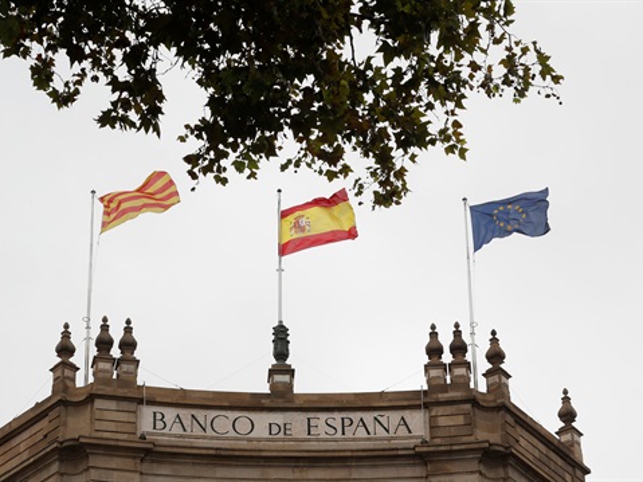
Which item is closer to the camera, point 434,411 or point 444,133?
point 444,133

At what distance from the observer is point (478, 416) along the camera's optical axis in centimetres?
4782

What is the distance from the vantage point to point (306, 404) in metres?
47.8

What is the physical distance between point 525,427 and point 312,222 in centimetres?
798

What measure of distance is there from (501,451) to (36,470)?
11.7 meters

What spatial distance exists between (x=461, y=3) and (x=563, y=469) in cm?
2885

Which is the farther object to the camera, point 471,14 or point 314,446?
point 314,446

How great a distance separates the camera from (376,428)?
4775cm

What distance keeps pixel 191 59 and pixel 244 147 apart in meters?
1.45

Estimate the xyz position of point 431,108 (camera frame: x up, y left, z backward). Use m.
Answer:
(1.71, -1.42, -24.17)

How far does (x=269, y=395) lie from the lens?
48110 millimetres

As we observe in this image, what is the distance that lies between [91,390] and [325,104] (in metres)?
24.9

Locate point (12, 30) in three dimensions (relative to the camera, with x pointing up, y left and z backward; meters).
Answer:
(2.60, 3.81, -23.08)

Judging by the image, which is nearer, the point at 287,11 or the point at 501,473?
the point at 287,11

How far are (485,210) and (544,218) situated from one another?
64.9 inches

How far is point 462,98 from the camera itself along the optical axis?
79.8ft

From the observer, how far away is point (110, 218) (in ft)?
167

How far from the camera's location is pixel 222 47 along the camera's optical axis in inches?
893

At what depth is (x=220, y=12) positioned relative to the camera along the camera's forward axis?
22.4 m

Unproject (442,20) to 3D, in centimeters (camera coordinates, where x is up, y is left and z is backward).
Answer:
(270, -148, -2298)

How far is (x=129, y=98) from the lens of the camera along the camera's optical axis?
23823 mm
